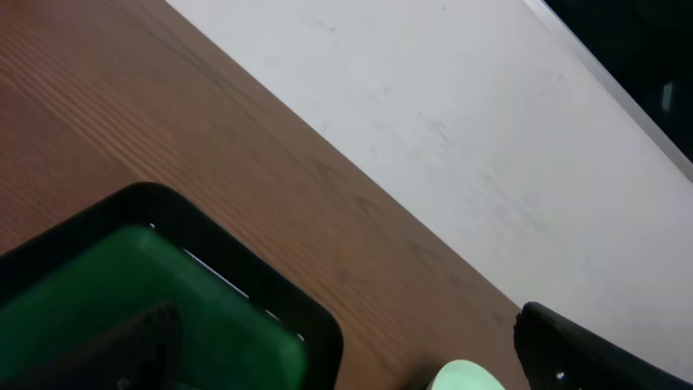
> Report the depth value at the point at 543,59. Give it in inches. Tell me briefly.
From the viewpoint of this photo, the point at 543,59 is 20.9 in away.
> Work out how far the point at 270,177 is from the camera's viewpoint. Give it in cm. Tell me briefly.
Along the camera's viewing axis, the point at 270,177 is 43.1 cm out.
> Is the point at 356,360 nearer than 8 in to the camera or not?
No
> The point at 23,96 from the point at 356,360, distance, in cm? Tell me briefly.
The point at 356,360 lies at a distance from the point at 23,96 of about 35.2 cm.
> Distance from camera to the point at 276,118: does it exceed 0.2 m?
Yes
